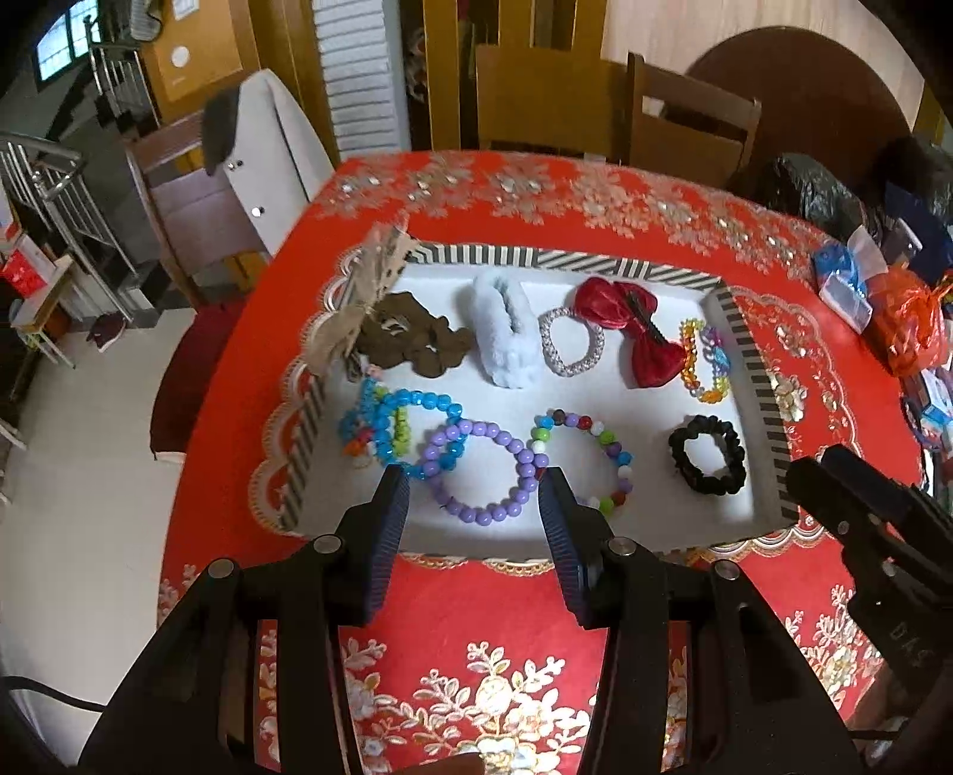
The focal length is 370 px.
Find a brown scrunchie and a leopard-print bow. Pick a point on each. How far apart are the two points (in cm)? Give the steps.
Brown scrunchie: pixel (417, 340), depth ~ 24.8 cm
Leopard-print bow: pixel (364, 298), depth ~ 23.2 cm
Difference across the image ~ 4.4 cm
Depth difference = 24.8 - 23.2 = 1.6 cm
Straight-line distance = sqrt(difference across the image**2 + depth difference**2) = sqrt(4.4**2 + 1.6**2) = 4.7 cm
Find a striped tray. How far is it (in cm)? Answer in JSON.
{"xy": [566, 260], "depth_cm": 28.1}
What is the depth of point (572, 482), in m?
0.220
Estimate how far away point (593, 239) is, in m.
0.348
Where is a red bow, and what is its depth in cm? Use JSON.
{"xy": [632, 334], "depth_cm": 26.9}
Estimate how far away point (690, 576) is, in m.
0.068
